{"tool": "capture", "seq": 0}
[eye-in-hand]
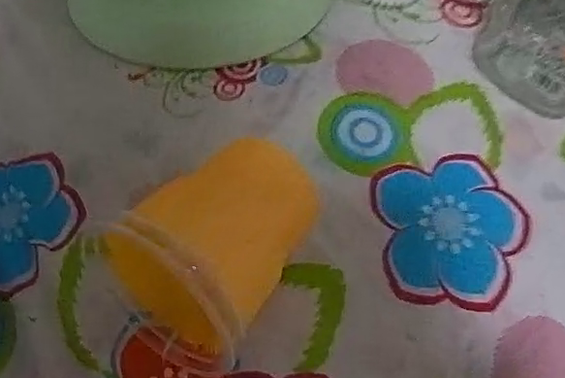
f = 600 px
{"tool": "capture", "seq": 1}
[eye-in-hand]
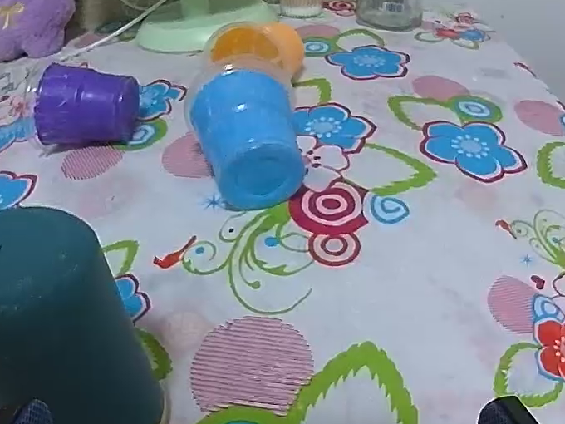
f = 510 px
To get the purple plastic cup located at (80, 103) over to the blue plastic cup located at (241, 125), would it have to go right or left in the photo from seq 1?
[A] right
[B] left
[A]
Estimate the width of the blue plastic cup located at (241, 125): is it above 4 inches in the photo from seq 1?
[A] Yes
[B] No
[B]
